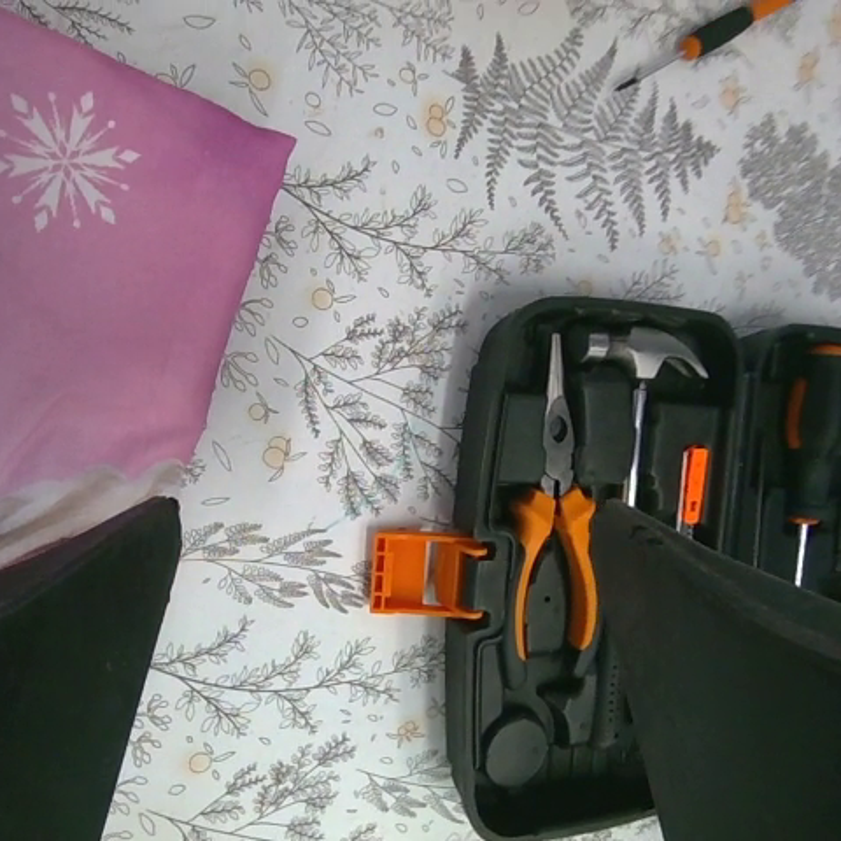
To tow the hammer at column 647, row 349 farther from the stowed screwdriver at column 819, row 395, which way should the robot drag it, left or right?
left

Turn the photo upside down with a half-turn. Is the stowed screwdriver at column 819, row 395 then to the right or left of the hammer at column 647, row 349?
left

